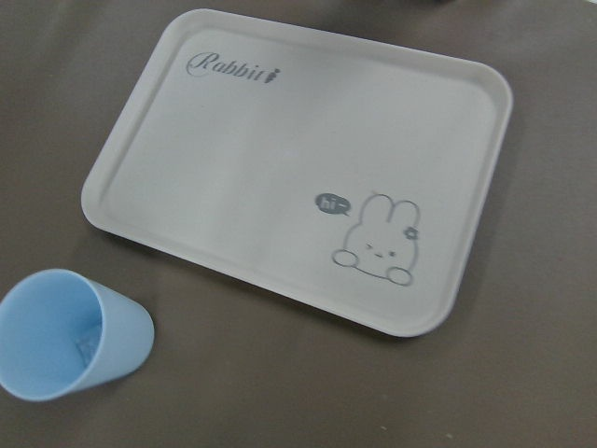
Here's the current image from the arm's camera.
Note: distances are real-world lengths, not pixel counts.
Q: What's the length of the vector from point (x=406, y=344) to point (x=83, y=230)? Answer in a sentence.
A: Point (x=406, y=344) and point (x=83, y=230) sit about 27.5 centimeters from each other.
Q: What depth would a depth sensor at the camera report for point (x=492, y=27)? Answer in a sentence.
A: From the lens, point (x=492, y=27) is about 35.9 centimeters away.
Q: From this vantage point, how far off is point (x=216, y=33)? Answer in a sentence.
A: The estimated depth of point (x=216, y=33) from the camera is 40.0 centimeters.
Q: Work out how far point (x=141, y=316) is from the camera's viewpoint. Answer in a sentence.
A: From the lens, point (x=141, y=316) is about 31.2 centimeters away.
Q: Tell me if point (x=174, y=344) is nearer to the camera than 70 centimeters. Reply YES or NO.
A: YES
